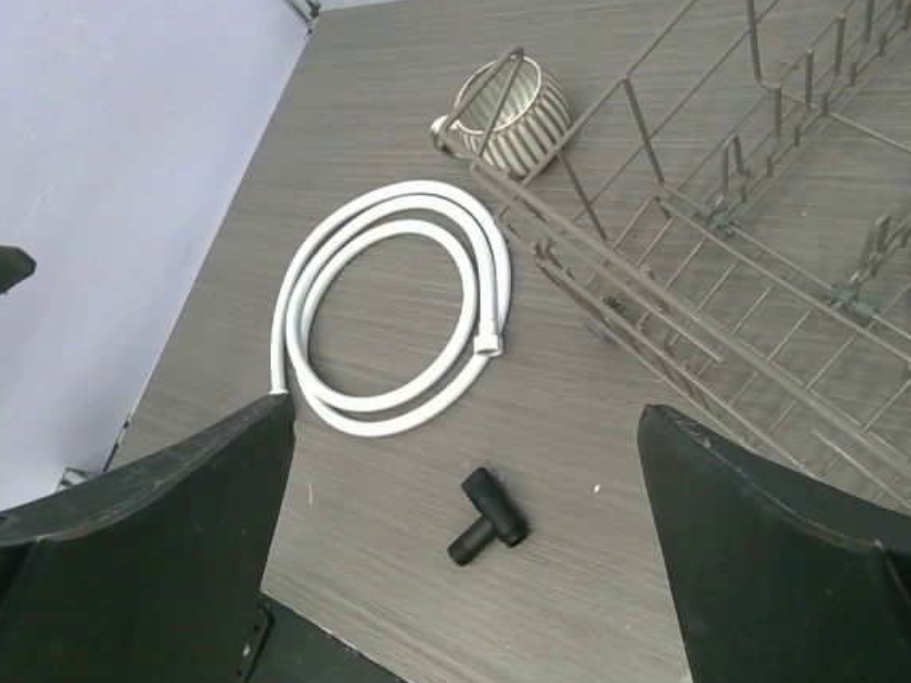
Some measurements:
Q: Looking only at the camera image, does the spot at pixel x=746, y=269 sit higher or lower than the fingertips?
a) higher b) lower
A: a)
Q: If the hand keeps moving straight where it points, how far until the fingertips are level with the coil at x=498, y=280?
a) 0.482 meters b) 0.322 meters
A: b)
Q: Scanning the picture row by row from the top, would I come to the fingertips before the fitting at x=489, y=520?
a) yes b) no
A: a)
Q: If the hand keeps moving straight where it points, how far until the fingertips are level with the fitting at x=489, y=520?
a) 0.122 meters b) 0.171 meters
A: a)
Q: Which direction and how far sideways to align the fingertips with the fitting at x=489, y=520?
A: Right by 0.013 meters.
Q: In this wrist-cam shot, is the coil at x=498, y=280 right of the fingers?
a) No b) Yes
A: b)
